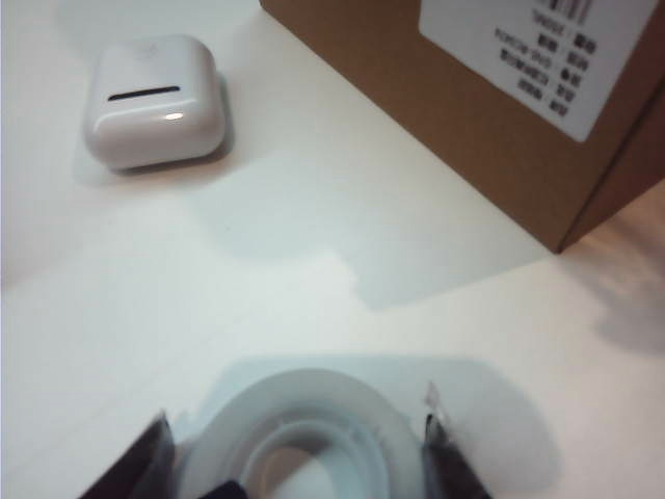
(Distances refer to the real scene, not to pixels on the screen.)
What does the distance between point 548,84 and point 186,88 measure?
102 mm

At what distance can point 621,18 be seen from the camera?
3.53 inches

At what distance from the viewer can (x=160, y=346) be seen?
0.12 m

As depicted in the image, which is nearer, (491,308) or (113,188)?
(491,308)

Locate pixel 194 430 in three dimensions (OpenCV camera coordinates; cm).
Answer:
(-3.4, 4.2, 11.1)

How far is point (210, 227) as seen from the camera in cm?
14.4

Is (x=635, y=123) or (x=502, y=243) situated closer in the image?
(x=635, y=123)

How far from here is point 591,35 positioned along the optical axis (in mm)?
96

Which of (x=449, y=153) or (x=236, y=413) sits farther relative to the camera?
(x=449, y=153)

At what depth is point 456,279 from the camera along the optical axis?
13.4cm

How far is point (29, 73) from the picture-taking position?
188 millimetres

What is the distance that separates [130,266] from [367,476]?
87mm

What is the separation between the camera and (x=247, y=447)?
0.10m

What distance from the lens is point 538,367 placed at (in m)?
0.12

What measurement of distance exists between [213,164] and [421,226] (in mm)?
72

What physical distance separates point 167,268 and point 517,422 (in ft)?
0.33

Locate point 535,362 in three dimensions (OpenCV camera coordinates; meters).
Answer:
(0.049, 0.028, 0.120)
